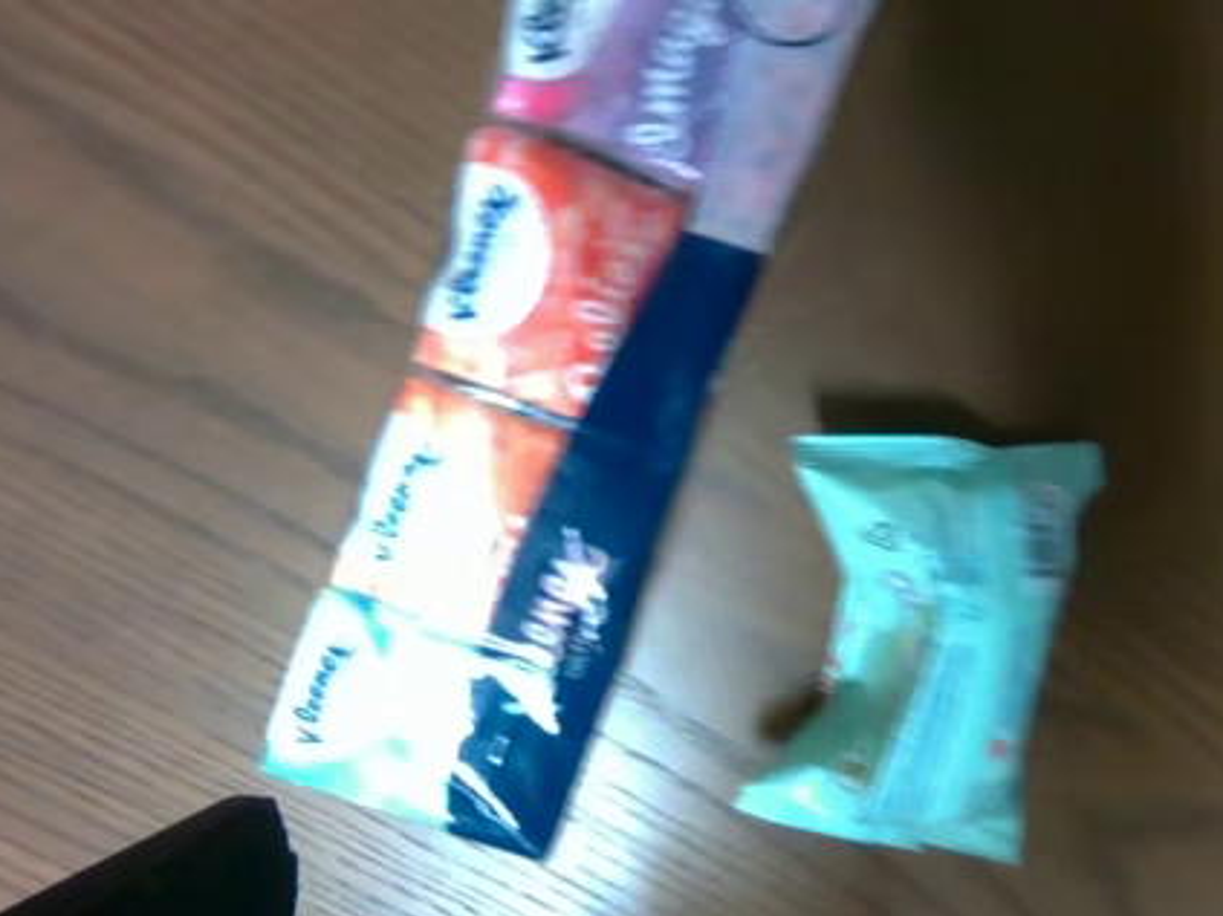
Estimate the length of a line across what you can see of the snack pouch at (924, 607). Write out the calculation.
True span ≈ 11.0 cm
Opposite edges: (886, 845), (951, 440)
Apparent span = √((951 - 886)² + (845 - 440)²) = 410 px
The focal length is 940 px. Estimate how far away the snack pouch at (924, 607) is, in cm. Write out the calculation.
Depth = focal length × true span / apparent span = 940 × 11.0 / 410 = 25.2 cm
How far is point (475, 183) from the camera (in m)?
0.191
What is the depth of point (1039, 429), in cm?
26.8
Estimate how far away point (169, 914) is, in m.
0.078
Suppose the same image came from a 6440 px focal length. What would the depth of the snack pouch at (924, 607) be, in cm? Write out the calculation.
Depth = focal length × true span / apparent span = 6440 × 11.0 / 410 = 172.8 cm
